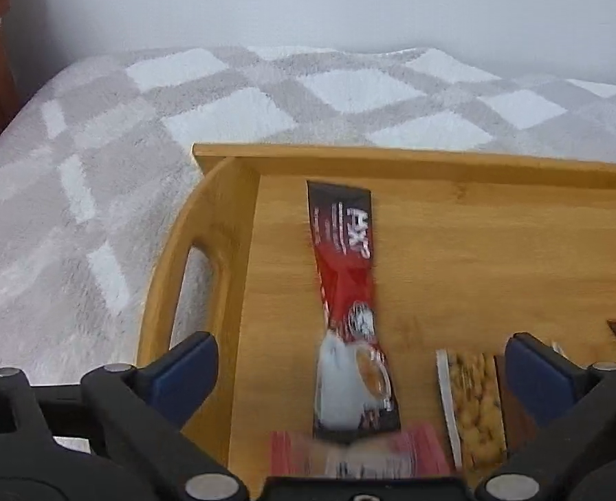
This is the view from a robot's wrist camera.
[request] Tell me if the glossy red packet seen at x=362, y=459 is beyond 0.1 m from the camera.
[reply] yes
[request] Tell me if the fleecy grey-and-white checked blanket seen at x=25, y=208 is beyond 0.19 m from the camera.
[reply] yes
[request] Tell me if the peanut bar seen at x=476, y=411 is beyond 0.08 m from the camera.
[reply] yes
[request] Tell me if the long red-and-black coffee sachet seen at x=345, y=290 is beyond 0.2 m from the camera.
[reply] yes
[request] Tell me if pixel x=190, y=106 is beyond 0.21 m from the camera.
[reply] yes
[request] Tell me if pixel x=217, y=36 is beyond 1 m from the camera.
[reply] no
